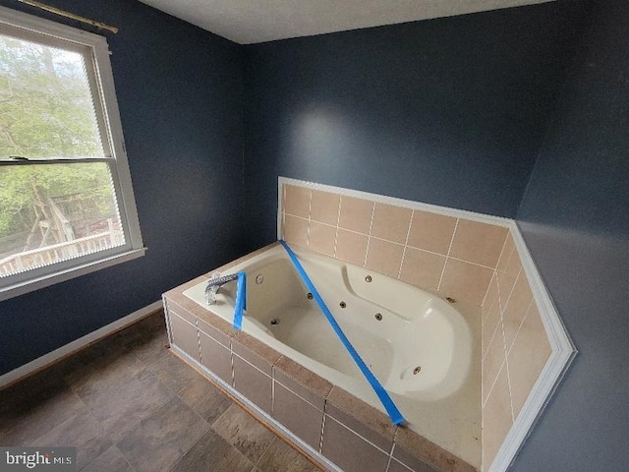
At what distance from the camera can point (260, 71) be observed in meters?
2.06

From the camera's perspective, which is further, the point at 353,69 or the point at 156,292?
the point at 156,292

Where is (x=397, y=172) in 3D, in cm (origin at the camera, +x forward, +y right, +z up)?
(171, 56, 43)

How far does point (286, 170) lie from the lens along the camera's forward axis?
218 cm

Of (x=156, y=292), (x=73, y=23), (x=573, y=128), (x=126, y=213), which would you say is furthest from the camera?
(x=156, y=292)

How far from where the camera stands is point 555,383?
60cm

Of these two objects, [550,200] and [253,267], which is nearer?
[550,200]

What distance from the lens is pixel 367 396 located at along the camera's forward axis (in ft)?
3.41

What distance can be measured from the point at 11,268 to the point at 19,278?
0.06m

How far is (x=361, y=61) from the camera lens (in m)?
1.64

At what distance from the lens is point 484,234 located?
5.04 feet

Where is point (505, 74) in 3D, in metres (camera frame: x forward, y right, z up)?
(1.30, 0.98, 0.83)

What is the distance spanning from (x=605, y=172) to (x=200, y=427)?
72.8 inches

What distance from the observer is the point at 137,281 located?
74.8 inches

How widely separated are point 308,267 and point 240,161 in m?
1.20

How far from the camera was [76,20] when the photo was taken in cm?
127

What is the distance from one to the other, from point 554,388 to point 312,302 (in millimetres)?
1632

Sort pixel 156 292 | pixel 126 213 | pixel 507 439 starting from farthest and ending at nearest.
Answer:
pixel 156 292 > pixel 126 213 > pixel 507 439

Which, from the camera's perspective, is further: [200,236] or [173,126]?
[200,236]

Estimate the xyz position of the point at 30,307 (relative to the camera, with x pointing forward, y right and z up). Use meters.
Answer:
(1.42, -1.59, -0.40)

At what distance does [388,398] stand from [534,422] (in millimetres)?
504

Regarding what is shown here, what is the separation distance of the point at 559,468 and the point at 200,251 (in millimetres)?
2378

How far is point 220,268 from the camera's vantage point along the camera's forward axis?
183cm
